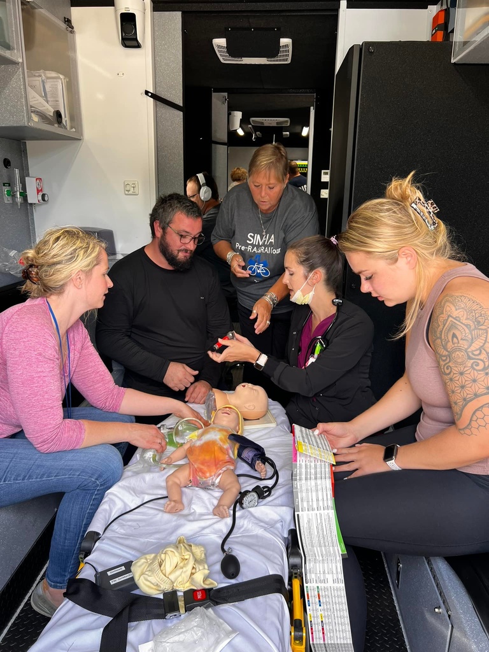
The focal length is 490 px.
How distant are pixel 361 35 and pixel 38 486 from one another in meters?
3.26

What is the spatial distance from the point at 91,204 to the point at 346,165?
2031 mm

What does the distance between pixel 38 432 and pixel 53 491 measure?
0.74 ft

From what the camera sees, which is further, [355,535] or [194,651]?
[355,535]

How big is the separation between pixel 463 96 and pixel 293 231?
1026mm

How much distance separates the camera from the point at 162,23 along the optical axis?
11.1 feet

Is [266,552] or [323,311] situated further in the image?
[323,311]

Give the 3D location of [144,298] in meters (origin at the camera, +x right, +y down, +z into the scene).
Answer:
(-0.48, -0.13, 2.36)

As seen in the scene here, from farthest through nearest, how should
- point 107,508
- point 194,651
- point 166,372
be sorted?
point 166,372, point 107,508, point 194,651

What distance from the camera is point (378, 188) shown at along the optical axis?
242cm

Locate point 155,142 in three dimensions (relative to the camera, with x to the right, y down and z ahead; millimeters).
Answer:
(-651, -1332, 3529)

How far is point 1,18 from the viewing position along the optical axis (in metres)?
2.49

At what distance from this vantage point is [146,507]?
4.42 feet

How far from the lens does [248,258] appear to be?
277 centimetres

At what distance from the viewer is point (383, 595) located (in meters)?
1.76

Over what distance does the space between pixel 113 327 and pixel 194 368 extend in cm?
45

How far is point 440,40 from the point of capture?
99.3 inches

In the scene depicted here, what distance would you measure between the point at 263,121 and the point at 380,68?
17.8 feet

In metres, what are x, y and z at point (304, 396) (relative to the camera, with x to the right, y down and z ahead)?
(0.25, 0.30, 2.04)

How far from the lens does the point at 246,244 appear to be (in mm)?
2758

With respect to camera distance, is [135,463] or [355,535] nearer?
[355,535]

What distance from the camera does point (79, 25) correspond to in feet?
11.0

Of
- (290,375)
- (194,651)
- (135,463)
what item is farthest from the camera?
(290,375)
